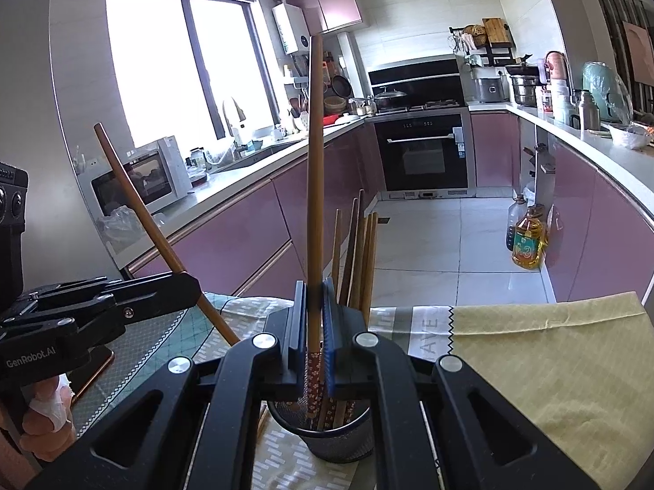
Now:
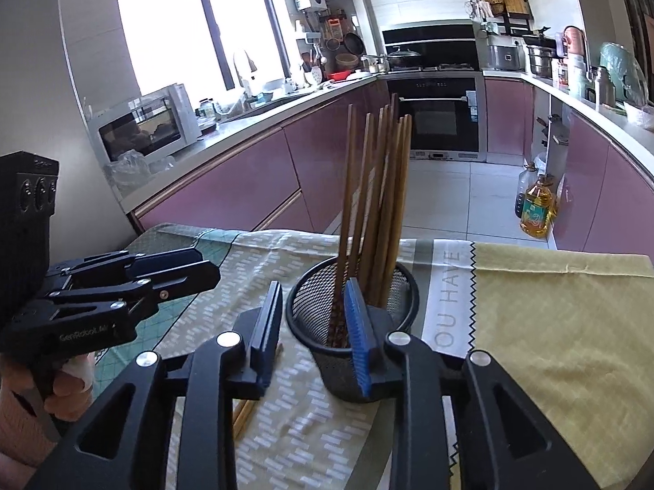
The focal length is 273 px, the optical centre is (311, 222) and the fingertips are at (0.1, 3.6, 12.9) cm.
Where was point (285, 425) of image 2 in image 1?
[274, 481]
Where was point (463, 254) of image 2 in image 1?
[441, 320]
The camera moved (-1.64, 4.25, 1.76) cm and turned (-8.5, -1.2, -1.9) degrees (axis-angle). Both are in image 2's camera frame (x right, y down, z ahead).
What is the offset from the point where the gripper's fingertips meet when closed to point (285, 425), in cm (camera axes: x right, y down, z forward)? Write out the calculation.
In image 1: (274, 481)
Lens distortion: too large to triangulate
Estimated depth ≈ 18.2 cm
Right of the camera ≈ -2.2 cm
Down from the camera ≈ 17.1 cm
From the fingertips = (right, down, depth) - fingertips = (-2.2, 17.1, 18.2) - (0.1, 3.6, 12.9) = (-2.3, 13.5, 5.3) cm
Would closing now pinch that exact spot? no
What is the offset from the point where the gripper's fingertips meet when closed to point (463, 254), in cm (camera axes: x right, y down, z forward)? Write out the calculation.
In image 1: (441, 320)
Lens distortion: too large to triangulate
Estimated depth ≈ 27.9 cm
Right of the camera ≈ 17.5 cm
Down from the camera ≈ 3.7 cm
From the fingertips = (right, down, depth) - fingertips = (17.5, 3.7, 27.9) - (0.1, 3.6, 12.9) = (17.4, 0.1, 15.0) cm
Would closing now pinch that exact spot? no
